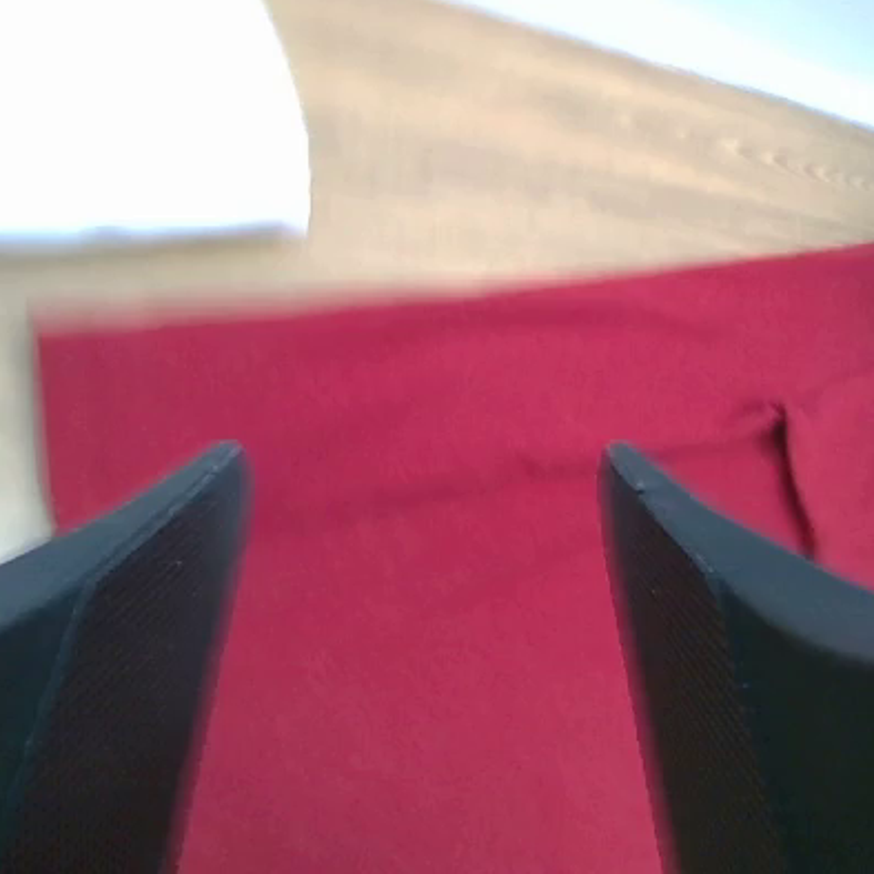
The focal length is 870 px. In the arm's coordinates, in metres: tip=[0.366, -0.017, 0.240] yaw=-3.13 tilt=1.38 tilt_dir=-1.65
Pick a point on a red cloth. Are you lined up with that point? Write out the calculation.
Red cloth: at (422, 713)
Spot straight below the gripper: (193, 653)
Error right in the image ≈ 0.095 m
Error up in the image ≈ -0.017 m
Image right, in the arm's axes = (cos(yaw), sin(yaw)) = (cos(-3.13), sin(-3.13)) = (-1.000, -0.012)
Image up, in the arm's axes = (-sin(yaw), cos(yaw)) = (0.012, -1.000)
Move = error right × image right + error up × image up = 0.095 × (-1.000, -0.012) + (-0.017) × (0.012, -1.000) = (-0.095, 0.016) m
New position = tip + move = (0.366, -0.017) + (-0.095, 0.016) = (0.271, -0.001) m
Length of the move = √((-0.095)² + 0.016²) = 0.096 m
Lined up (within 0.02 m)? 0.096 ≥ 0.02, so no
